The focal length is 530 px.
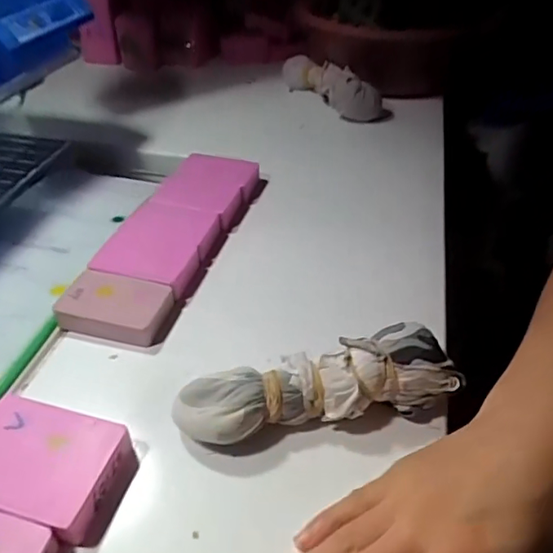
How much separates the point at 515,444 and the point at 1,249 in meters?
0.389

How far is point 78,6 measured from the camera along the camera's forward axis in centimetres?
47.4

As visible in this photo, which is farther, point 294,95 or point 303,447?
point 294,95

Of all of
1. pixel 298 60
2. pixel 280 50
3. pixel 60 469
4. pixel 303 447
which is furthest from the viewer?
pixel 280 50

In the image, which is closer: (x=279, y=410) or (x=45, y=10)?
(x=279, y=410)

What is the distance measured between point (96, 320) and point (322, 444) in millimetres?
169

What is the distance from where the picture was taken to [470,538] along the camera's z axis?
0.727ft

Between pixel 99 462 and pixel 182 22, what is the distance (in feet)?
1.986

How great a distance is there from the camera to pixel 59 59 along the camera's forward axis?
20.37 inches

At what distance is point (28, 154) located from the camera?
1.837 ft

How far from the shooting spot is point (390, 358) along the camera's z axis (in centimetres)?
29.2

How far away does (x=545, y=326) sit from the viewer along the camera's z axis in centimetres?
30.0

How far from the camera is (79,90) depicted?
29.46 inches

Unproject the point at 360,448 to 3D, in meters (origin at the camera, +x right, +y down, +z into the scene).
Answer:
(0.047, 0.097, 0.299)

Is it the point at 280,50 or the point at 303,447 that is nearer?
the point at 303,447

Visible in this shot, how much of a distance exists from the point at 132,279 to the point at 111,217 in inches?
3.94

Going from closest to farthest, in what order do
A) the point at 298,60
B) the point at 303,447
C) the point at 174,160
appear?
the point at 303,447 → the point at 174,160 → the point at 298,60

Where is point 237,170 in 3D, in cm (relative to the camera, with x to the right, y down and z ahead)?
(-3.6, -10.0, 49.4)

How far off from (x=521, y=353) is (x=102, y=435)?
0.767 feet

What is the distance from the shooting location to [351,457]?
295 mm

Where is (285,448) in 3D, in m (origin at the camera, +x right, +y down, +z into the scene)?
(0.005, 0.096, 0.295)

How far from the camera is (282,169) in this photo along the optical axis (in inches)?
27.94

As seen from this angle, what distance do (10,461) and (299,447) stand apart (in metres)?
0.151
